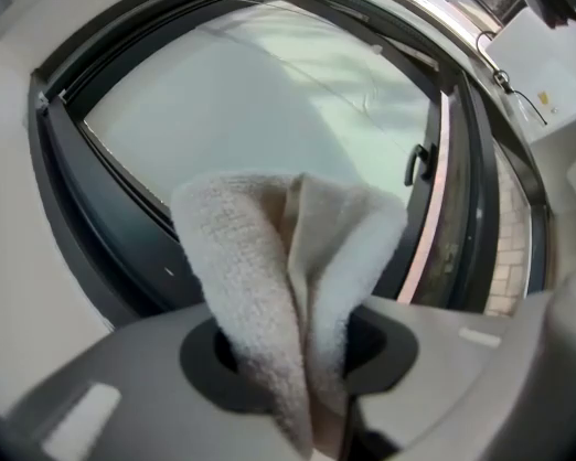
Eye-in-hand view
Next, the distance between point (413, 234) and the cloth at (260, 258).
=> Approximately 279 millimetres
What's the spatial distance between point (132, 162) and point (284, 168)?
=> Approximately 213 millimetres
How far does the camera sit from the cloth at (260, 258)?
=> Approximately 68 millimetres
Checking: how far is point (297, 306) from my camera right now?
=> Approximately 74 millimetres
